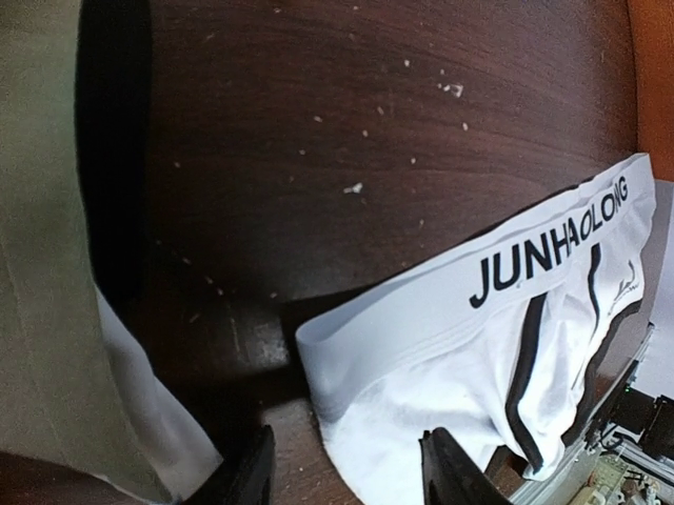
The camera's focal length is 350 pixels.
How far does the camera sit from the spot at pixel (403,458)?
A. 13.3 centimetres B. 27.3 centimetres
A. 13.3 centimetres
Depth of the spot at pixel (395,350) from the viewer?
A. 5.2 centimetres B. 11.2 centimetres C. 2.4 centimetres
B. 11.2 centimetres
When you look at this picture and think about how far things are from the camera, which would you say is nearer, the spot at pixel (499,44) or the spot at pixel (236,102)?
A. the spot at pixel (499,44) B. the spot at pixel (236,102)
B. the spot at pixel (236,102)
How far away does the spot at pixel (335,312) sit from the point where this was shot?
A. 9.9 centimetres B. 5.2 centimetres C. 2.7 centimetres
A. 9.9 centimetres
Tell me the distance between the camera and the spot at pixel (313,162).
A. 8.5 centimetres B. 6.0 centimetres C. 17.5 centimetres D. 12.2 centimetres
A. 8.5 centimetres
